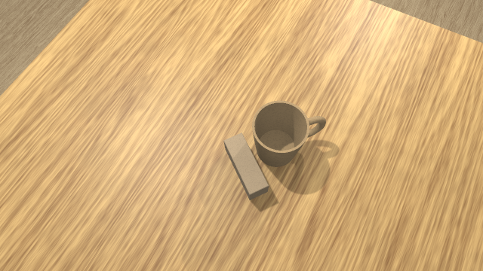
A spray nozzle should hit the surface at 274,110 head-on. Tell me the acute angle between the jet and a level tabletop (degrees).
4°
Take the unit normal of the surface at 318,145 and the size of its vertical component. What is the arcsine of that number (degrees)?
90°
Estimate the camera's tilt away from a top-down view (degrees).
22°
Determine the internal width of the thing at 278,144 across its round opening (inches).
2.7 inches
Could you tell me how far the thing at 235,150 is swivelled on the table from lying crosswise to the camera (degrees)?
65°
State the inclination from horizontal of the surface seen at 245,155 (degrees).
0°
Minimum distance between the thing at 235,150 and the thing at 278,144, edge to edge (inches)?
0.3 inches
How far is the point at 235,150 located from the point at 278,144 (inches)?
3.0 inches
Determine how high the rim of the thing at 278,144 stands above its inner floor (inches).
3.1 inches
